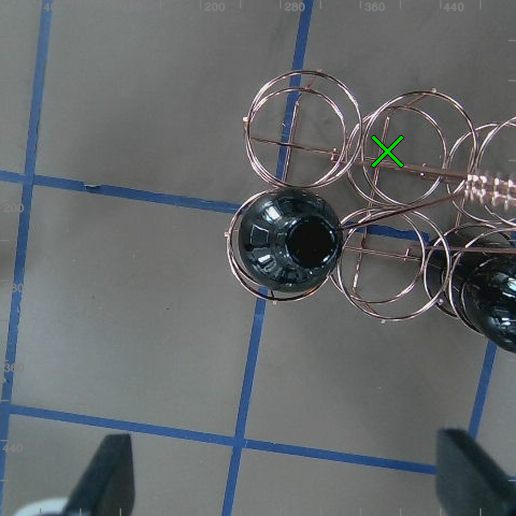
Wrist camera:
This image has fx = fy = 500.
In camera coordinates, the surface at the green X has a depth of 0.482 m.
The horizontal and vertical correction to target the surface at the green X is 0.126 m right and 0.132 m up.
